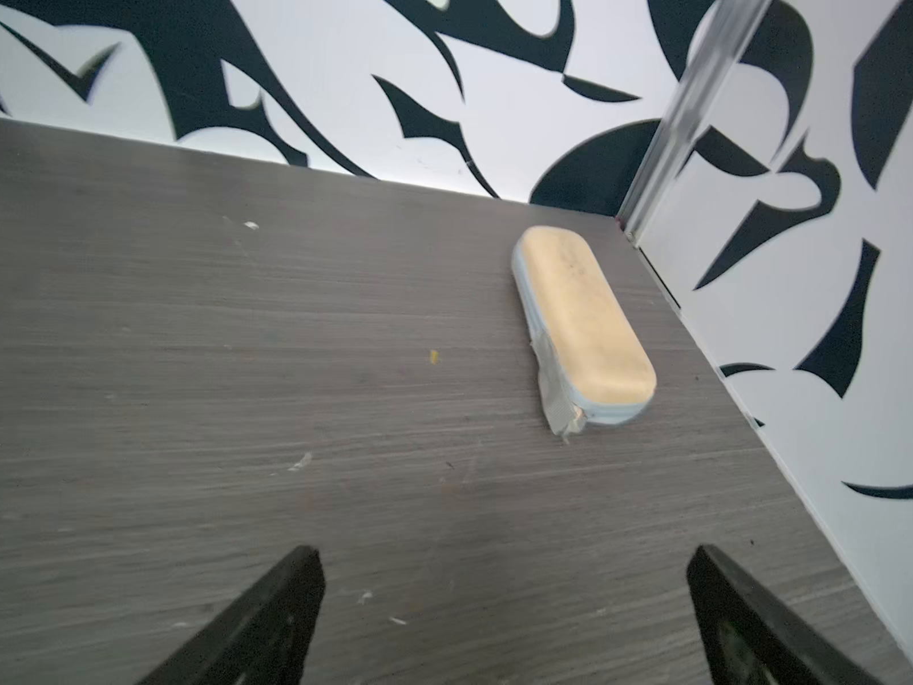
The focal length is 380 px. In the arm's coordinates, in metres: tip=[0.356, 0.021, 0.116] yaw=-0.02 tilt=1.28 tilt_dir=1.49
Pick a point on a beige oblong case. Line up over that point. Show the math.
Beige oblong case: at (583, 320)
Where the gripper would land: (453, 657)
Gap right in the image ≈ 0.070 m
Gap up in the image ≈ 0.176 m
Image right, in the arm's axes = (cos(yaw), sin(yaw)) = (cos(-0.02), sin(-0.02)) = (1.000, -0.020)
Image up, in the arm's axes = (-sin(yaw), cos(yaw)) = (0.020, 1.000)
Move = gap right * image right + gap up * image up = 0.070 * (1.000, -0.020) + 0.176 * (0.020, 1.000) = (0.074, 0.175) m
Target = tip + move = (0.356, 0.021) + (0.074, 0.175) = (0.430, 0.196) m
Distance to move = sqrt(0.074^2 + 0.175^2) = 0.190 m
Lined up before moving (within 0.02 m)? 0.190 >= 0.02, so no
